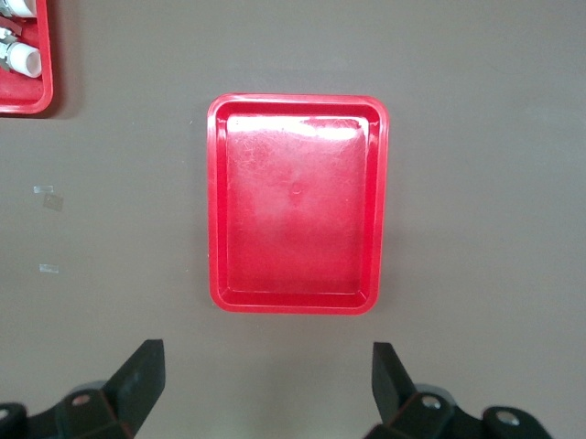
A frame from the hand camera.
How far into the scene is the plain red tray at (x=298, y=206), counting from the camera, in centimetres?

56.0 cm

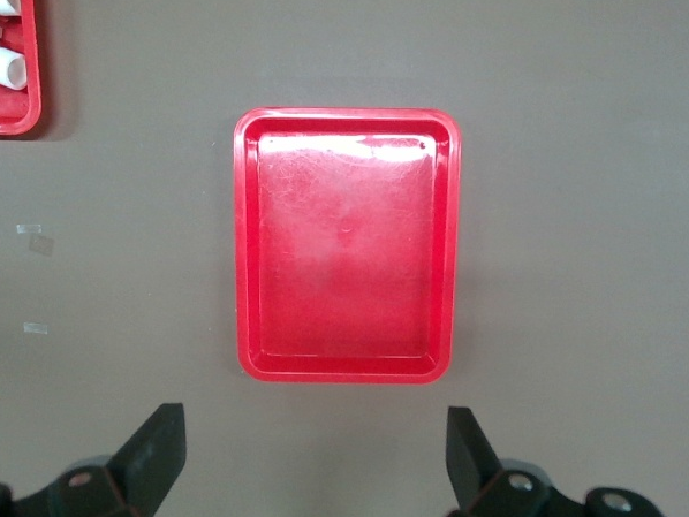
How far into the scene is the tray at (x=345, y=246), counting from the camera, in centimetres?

56.1 cm

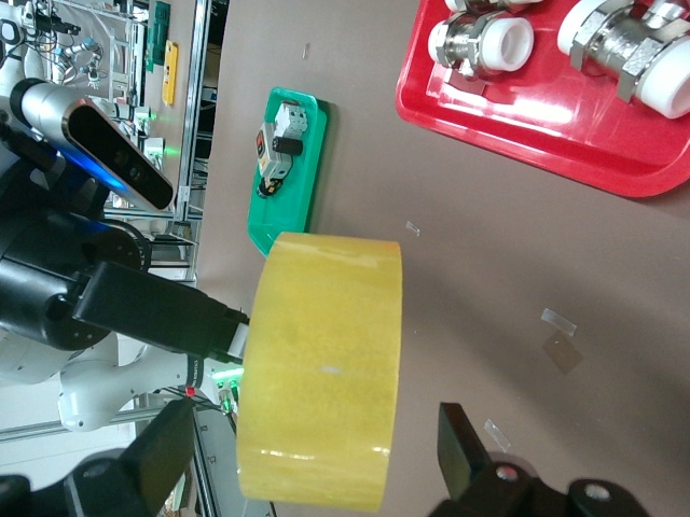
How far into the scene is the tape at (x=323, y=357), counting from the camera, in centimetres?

14.8 cm

